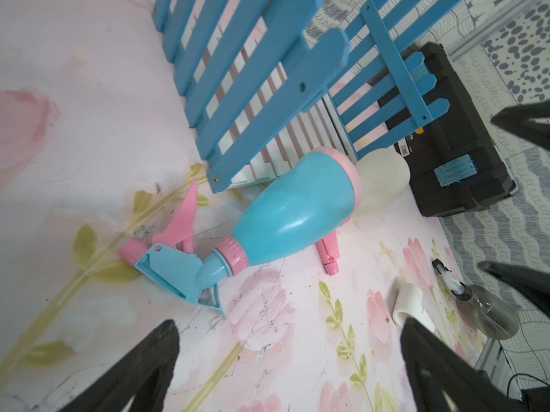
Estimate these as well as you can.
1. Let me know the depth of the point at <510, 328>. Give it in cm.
46.9 cm
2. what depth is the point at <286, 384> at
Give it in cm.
21.5 cm
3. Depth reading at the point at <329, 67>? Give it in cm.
12.3 cm
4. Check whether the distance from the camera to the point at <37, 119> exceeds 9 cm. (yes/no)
Yes
